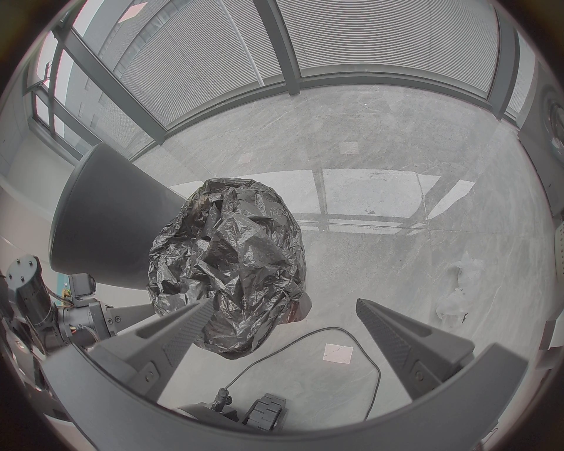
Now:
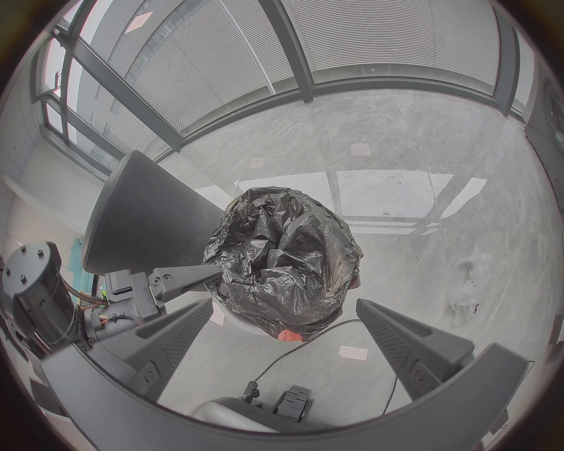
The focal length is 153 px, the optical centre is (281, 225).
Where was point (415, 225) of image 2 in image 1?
[400, 226]
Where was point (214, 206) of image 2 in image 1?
[182, 200]
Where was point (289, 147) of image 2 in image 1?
[270, 140]
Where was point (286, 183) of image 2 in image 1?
[262, 176]
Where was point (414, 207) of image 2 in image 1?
[399, 206]
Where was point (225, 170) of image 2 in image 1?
[204, 163]
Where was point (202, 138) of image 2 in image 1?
[185, 130]
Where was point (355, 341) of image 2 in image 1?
[332, 350]
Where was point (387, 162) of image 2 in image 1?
[372, 157]
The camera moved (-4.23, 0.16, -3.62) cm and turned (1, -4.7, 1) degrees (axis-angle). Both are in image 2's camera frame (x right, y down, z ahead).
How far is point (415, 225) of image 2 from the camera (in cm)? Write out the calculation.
Same point in image 1: (400, 226)
Lens distortion: too large to triangulate
Depth ≈ 34.5 cm
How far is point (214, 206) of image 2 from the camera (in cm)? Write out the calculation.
Same point in image 1: (182, 200)
Lens distortion: too large to triangulate
Depth ≈ 45.6 cm
